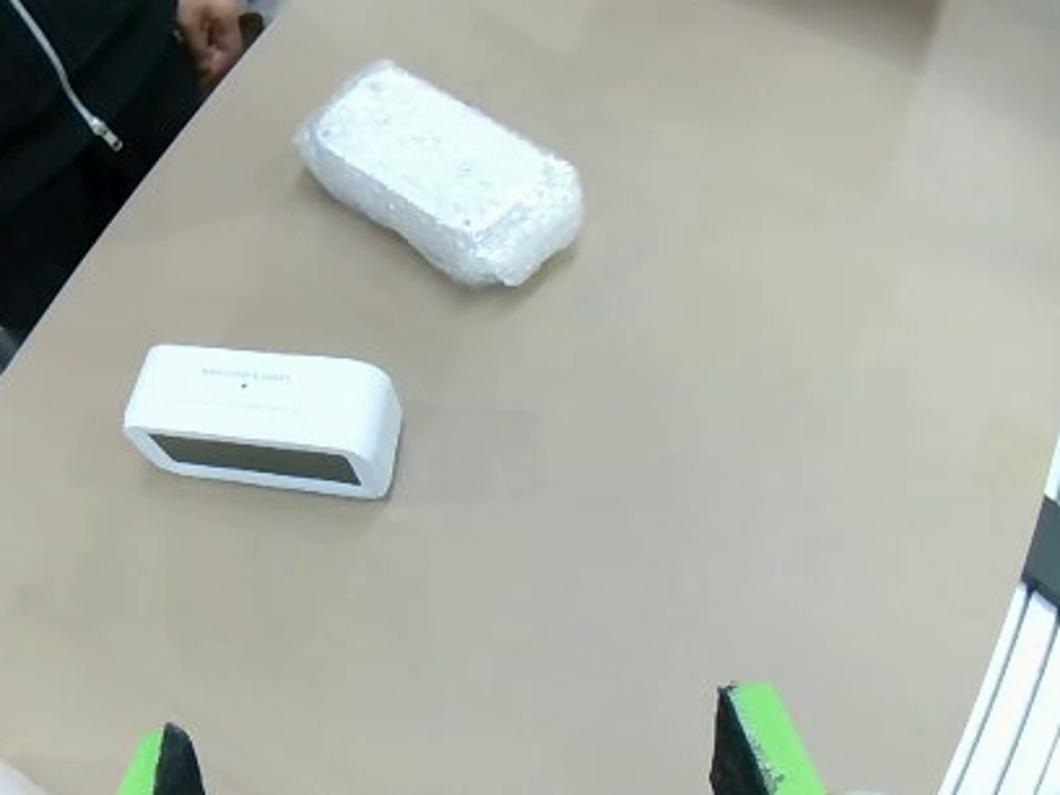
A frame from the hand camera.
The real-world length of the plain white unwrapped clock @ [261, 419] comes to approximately 5.5 inches.
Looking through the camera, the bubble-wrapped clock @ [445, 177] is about 19.9 inches away.
